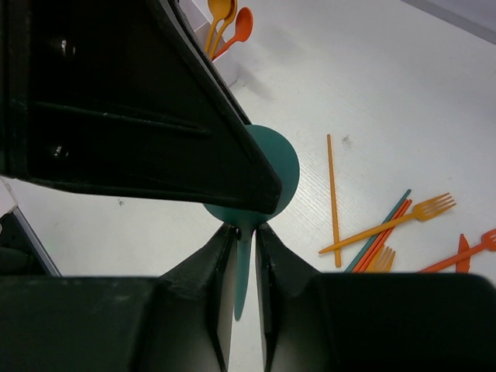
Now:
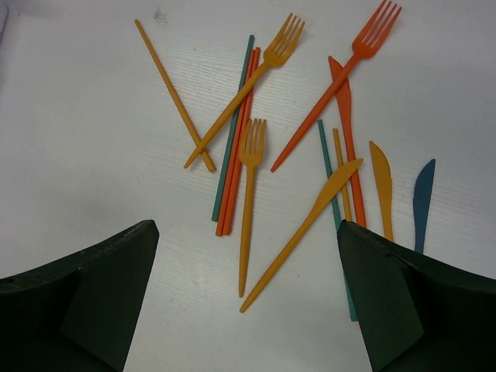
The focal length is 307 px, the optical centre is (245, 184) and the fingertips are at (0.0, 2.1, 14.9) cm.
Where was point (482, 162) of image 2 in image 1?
out of view
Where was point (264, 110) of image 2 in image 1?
[397, 244]
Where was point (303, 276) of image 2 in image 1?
out of view
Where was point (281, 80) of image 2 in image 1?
[418, 231]
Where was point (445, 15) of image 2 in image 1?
out of view
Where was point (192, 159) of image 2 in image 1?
[326, 250]
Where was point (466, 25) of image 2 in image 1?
out of view
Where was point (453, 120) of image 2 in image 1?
out of view
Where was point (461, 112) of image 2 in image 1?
out of view
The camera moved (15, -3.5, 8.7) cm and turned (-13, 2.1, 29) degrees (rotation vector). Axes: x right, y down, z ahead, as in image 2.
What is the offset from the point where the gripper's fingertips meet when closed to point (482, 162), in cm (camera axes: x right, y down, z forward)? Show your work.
In image 1: out of view, so can't triangulate
Estimated depth ≈ 25.2 cm
Right of the camera ≈ 19.8 cm
Down from the camera ≈ -1.9 cm
From the fingertips = (right, down, depth) − fingertips = (19.8, -1.9, 25.2) − (0.0, 2.1, 14.9) = (19.8, -4.0, 10.3) cm
Between the fingers? no
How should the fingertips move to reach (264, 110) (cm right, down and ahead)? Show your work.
In image 1: (397, 244)
Lens distortion: small
Without the rotation = (397, 244) rotated by (13, -2.1, -29) degrees = (378, 99)
Parallax in x = 378 − 264 = 114 px
Pixels from centre = 378 − 245 = 133 px
Depth = (focal length × move right − pixels from centre × move ahead) / parallax = (307 × 15 − 133 × 8.7) / 114 = (4605 − 1157.1) / 114 = 3447.9 / 114 = 30.2 cm
Right of the camera = (x − centre x) × depth / focal length = (264 − 245) × 30.2 / 307 = 1.9 cm
Down from the camera = (y − centre y) × depth / focal length = (110 − 184) × 30.2 / 307 = -7.3 cm
From the fingertips = (right, down, depth) − fingertips = (1.9, -7.3, 30.2) − (0.0, 2.1, 14.9) = (1.9, -9.4, 15.3) cm
Between the fingers? no
